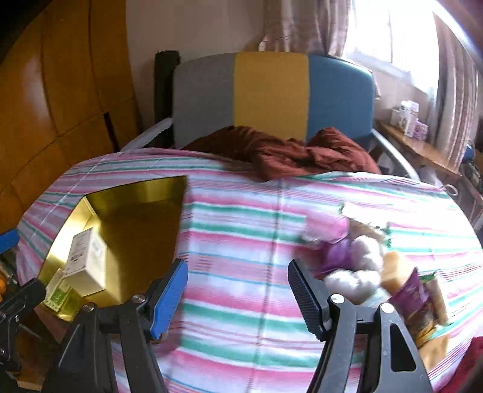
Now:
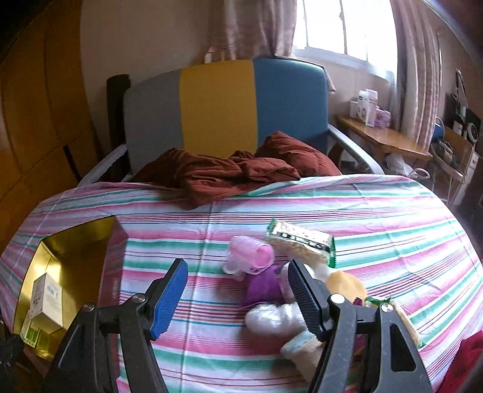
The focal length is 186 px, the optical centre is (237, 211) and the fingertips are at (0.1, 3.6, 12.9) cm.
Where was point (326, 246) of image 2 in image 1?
[383, 229]
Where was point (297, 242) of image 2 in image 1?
[362, 222]
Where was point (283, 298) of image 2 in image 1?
[355, 266]
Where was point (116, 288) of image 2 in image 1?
[184, 248]
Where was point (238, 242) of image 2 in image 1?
[316, 214]
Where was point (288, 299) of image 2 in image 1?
[359, 267]
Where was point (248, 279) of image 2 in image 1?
[327, 247]
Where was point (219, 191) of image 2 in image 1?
[289, 169]
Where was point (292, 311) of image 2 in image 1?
[366, 277]
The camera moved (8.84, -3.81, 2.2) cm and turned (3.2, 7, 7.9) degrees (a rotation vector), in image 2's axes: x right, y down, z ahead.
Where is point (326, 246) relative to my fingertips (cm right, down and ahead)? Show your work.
Match in image 1: (383, 229)
Lens distortion: too large to triangulate
Depth ~ 24.0 cm
Right of the camera ~ 12.7 cm
Down from the camera ~ 5.0 cm
From the fingertips = (right, down, depth) - fingertips = (12.7, 5.0, 24.0) - (0.1, 3.6, 12.9) = (12.6, 1.4, 11.1) cm
Between the fingers? no
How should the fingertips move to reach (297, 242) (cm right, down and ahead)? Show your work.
Match in image 1: (362, 222)
Lens distortion: too large to triangulate
Depth ~ 24.8 cm
Right of the camera ~ 8.4 cm
Down from the camera ~ 4.3 cm
From the fingertips = (right, down, depth) - fingertips = (8.4, 4.3, 24.8) - (0.1, 3.6, 12.9) = (8.3, 0.7, 11.9) cm
Between the fingers? no
